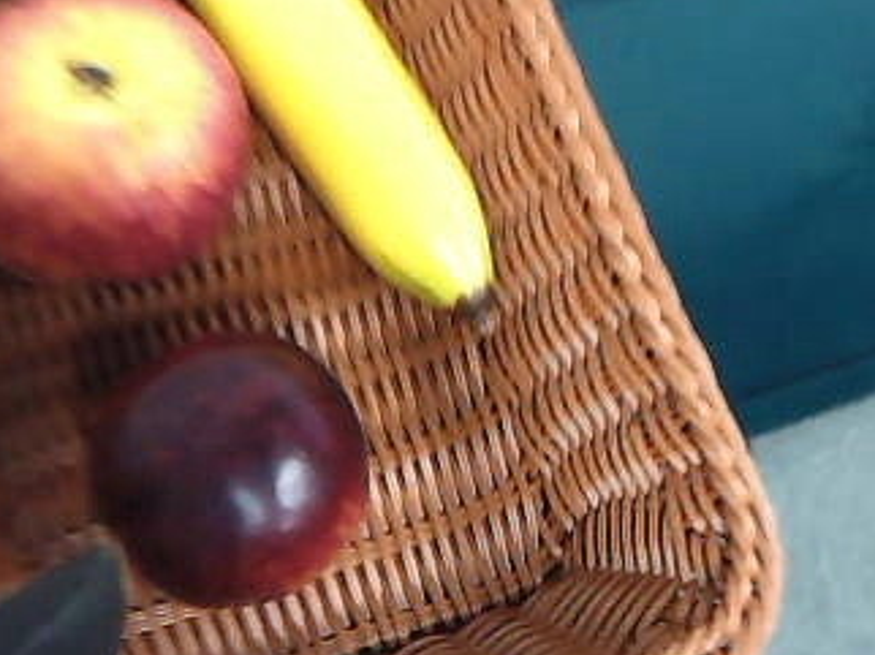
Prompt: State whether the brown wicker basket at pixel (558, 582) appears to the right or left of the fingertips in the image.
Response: right

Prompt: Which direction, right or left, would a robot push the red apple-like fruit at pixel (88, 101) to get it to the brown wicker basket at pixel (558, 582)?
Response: right

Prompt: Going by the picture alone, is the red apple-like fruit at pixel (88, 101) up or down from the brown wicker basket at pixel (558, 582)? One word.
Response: up

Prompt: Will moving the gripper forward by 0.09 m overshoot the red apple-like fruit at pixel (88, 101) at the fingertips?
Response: no

